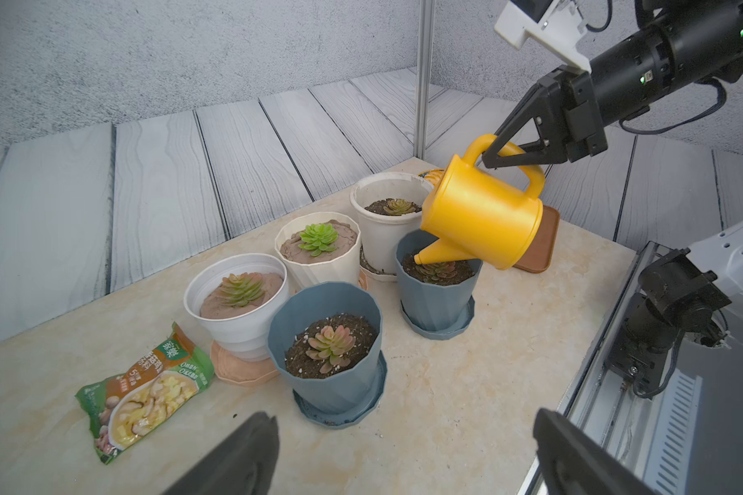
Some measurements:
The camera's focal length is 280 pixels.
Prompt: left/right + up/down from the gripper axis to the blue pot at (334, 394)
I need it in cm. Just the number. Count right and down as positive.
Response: (-7.2, 18.0)

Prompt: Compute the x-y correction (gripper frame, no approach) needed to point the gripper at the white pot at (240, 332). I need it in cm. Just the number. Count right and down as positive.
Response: (-20.4, 15.1)

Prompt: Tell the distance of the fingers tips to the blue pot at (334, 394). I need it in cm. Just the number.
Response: 24.8

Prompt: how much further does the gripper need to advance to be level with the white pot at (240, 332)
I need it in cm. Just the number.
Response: 22.1

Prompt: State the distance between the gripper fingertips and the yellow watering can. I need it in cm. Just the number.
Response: 25.2

